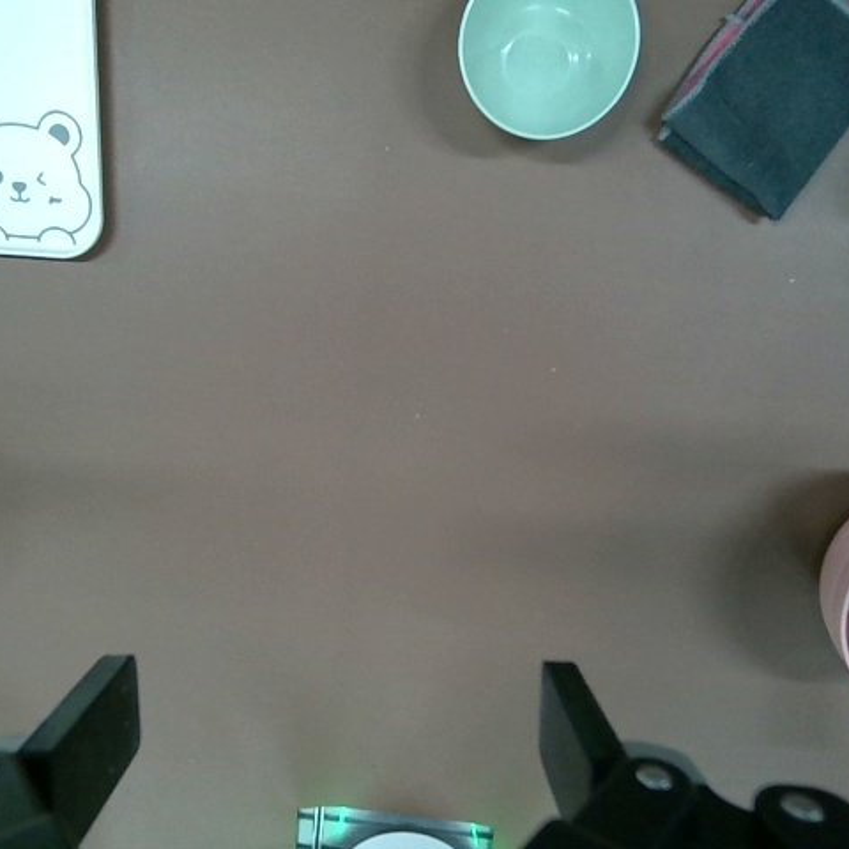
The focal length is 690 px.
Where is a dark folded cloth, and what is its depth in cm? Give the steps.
Pixel: (780, 99)
Edges: (711, 39), (840, 138)
Apparent span = √((840 - 711)² + (138 - 39)²) = 163 px
Physical span ≈ 11.8 cm
Distance from the camera = focal length × physical span / apparent span = 690 × 11.8 / 163 = 50.0 cm
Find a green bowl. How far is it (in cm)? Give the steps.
Pixel: (549, 62)
Edges: (460, 70), (634, 70)
Apparent span = 634 - 460 = 174 px
Physical span ≈ 11.9 cm
Distance from the camera = focal length × physical span / apparent span = 690 × 11.9 / 174 = 47.2 cm
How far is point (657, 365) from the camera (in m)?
0.552
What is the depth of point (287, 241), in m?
0.544
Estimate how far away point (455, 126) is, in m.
0.517
